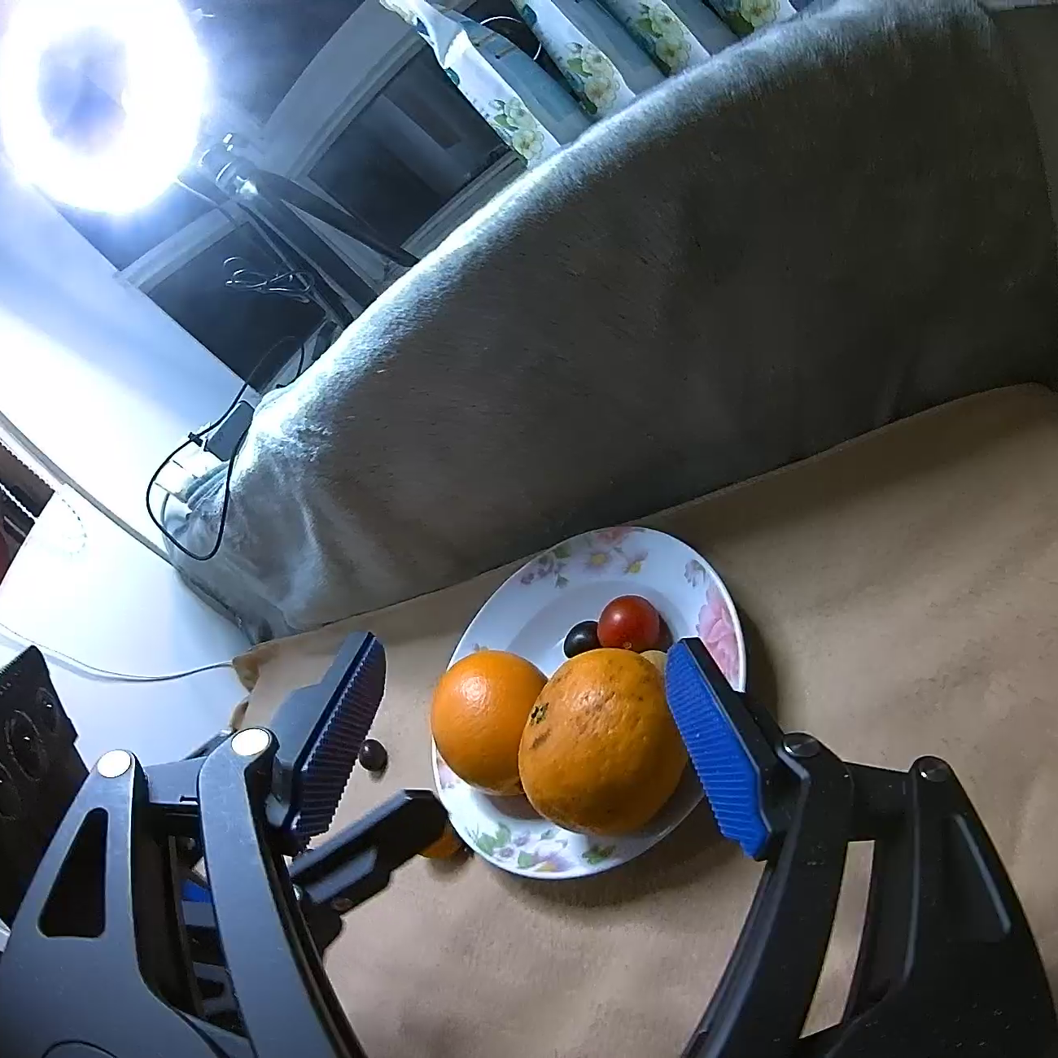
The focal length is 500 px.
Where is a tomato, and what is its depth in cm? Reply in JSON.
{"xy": [628, 622], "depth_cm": 22.0}
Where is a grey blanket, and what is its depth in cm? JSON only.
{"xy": [804, 247], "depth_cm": 14.2}
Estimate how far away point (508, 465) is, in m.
0.264
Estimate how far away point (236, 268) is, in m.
0.319
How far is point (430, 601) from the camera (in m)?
0.374
